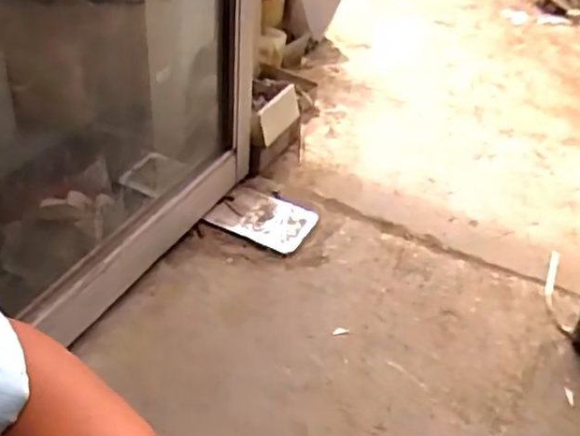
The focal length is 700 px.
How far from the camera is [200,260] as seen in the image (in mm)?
1272

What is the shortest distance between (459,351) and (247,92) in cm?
64.3

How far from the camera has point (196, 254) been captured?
4.212ft

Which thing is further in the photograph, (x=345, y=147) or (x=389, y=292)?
(x=345, y=147)

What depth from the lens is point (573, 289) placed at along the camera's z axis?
1.24 meters

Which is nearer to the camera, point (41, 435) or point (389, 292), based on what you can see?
point (41, 435)

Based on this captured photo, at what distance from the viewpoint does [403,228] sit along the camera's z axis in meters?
1.37

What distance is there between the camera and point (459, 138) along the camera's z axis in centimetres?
165.6

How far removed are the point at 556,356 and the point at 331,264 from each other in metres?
0.40

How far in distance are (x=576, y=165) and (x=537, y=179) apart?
0.14 metres

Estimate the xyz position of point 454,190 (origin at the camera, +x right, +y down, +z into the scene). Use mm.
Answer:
(344, -58, 1485)

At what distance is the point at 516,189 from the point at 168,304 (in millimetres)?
774

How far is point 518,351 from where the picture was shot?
1140 millimetres

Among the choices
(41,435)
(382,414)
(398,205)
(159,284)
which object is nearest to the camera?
(41,435)

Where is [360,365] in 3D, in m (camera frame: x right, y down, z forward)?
(0.111, 0.233, 1.117)

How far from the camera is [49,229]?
112.0 cm

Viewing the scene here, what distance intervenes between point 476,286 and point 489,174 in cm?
38.7

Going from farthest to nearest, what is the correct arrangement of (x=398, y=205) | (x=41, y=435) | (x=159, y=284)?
(x=398, y=205) → (x=159, y=284) → (x=41, y=435)

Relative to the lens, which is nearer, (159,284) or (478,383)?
(478,383)

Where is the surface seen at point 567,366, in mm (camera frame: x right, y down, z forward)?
(437, 234, 1126)

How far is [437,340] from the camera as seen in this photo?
1154 millimetres

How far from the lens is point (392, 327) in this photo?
1.18 metres

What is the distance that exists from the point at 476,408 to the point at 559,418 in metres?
0.12
